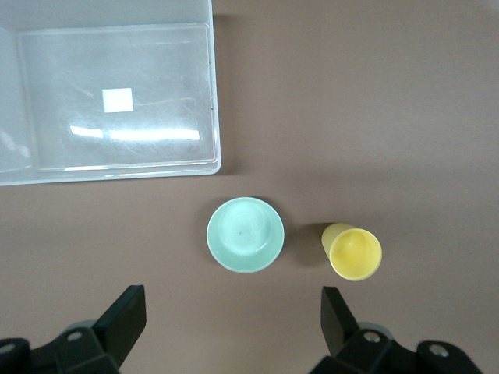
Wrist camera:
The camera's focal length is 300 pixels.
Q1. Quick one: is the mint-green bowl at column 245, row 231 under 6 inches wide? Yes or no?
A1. Yes.

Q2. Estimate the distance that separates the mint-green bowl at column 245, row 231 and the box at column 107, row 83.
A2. 12.7 inches.

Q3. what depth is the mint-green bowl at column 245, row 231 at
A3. 20.0 inches.

